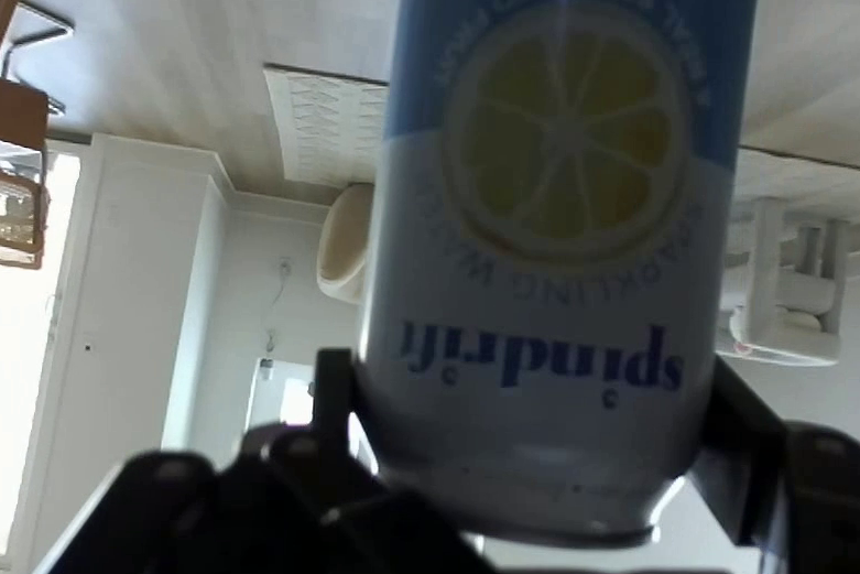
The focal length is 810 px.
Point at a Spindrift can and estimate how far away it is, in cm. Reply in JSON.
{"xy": [553, 187], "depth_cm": 12.3}
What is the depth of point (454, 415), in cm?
12.8
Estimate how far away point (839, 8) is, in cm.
210.5
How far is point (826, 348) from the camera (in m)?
3.865
